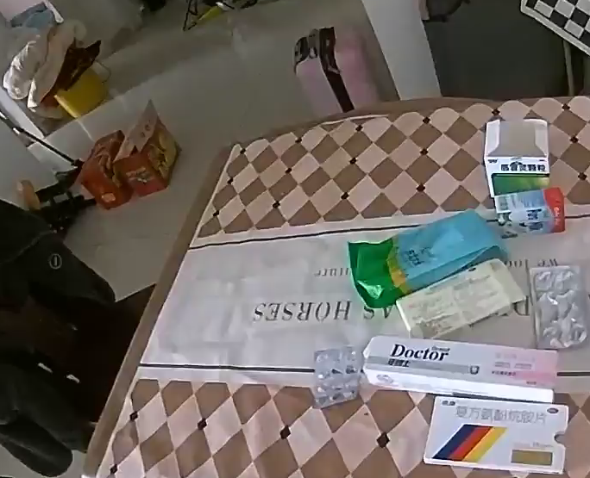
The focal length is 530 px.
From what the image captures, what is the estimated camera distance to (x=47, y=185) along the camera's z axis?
2761 millimetres

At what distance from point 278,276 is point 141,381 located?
25.1cm

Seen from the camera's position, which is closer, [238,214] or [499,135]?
[499,135]

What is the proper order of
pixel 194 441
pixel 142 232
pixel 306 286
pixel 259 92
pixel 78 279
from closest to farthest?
1. pixel 194 441
2. pixel 306 286
3. pixel 78 279
4. pixel 142 232
5. pixel 259 92

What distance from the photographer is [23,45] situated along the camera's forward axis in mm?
3164

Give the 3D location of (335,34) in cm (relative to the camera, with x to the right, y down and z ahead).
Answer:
(15.0, -74.6, 181.2)

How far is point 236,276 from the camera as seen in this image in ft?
2.625

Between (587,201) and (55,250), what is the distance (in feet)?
3.894

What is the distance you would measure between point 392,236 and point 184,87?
9.217ft

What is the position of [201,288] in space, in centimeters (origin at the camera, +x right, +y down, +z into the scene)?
(-14.5, 7.7, 81.3)

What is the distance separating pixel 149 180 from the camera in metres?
2.464

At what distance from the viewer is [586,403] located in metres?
0.468

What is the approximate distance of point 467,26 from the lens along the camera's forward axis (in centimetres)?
133.2

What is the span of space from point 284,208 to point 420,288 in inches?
11.73

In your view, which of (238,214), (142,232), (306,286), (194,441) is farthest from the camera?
(142,232)

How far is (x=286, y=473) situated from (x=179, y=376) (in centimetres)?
23.0

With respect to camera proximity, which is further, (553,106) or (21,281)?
(21,281)

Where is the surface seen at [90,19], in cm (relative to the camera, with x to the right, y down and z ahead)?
(-174.3, -201.6, 416.9)

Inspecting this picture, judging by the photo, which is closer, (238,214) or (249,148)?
(238,214)

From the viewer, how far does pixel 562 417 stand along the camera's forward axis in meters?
0.469

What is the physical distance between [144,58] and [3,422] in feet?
11.676

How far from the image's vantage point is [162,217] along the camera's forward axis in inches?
91.93

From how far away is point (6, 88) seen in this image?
3.000 meters
